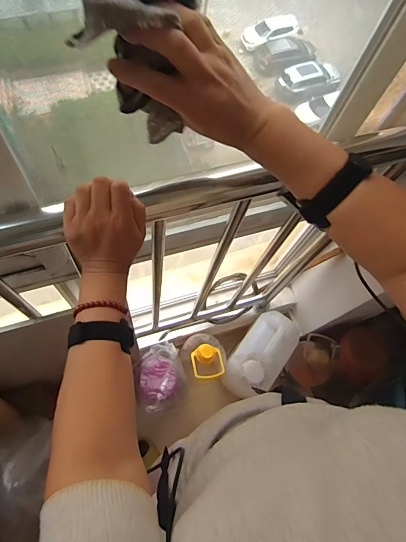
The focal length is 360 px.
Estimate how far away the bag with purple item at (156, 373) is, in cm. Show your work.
Opposite edges: (159, 343), (159, 412)
Physical size ≈ 21.5 cm
Size in pixels = 412 - 343 = 69 px
Depth = focal length × physical size / size in pixels = 360 × 21.5 / 69 = 112.2 cm
